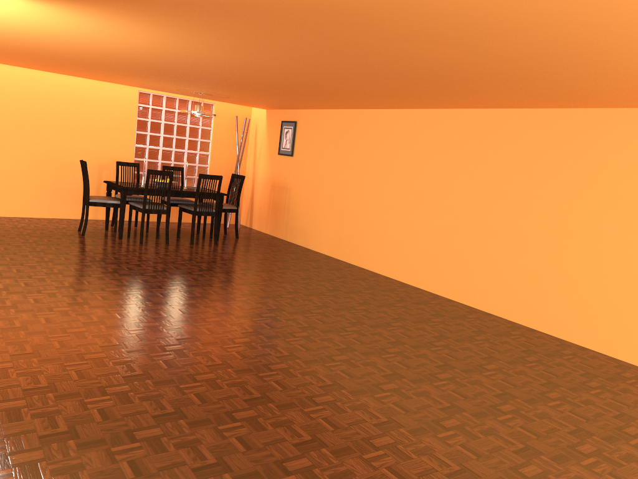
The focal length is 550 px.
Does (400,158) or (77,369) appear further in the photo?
(400,158)

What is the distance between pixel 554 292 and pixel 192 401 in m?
2.98

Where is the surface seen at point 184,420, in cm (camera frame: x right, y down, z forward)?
(-55, 74, 227)

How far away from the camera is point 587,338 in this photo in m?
4.01

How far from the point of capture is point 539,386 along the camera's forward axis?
10.3 feet

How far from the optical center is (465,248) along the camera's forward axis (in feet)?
16.2

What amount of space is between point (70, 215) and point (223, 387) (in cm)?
523

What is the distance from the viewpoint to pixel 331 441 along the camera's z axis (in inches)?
88.3

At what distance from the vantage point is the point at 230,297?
13.8ft

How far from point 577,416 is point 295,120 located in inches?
209

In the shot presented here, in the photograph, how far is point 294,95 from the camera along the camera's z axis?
5.57 meters

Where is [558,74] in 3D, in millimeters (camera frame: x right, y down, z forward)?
(1282, -882, 2956)

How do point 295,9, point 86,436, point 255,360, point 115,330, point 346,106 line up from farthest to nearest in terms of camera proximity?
point 346,106, point 115,330, point 255,360, point 295,9, point 86,436

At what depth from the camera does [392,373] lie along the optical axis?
121 inches

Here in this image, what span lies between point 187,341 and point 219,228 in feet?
11.8

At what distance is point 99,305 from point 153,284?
73 centimetres

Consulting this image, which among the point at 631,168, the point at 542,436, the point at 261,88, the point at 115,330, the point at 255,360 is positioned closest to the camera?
the point at 542,436

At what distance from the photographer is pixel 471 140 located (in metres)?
4.88

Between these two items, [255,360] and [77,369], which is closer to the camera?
[77,369]

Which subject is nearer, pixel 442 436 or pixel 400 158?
pixel 442 436

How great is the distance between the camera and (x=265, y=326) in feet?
11.9

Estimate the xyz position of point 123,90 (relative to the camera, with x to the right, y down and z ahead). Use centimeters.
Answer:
(-250, -190, 708)

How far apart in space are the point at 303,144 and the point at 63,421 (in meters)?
5.31
